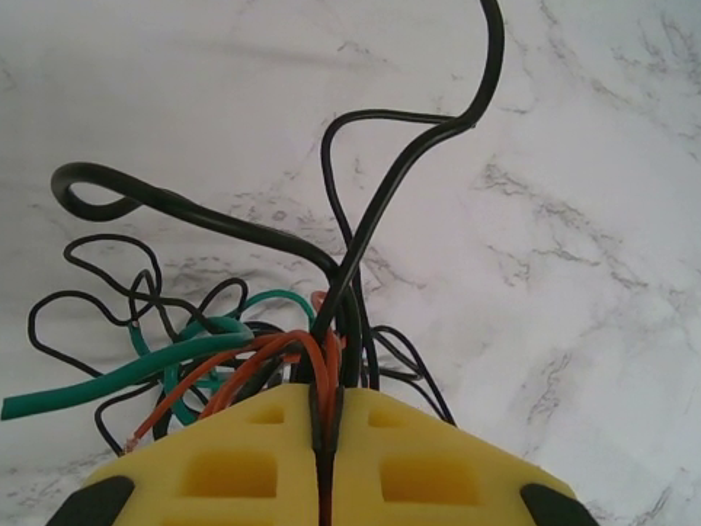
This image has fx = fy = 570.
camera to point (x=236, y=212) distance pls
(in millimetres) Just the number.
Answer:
211
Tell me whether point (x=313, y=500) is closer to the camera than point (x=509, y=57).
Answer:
Yes.
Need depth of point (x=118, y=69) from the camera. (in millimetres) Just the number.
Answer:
194
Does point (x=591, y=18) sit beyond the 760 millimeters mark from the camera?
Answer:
No.
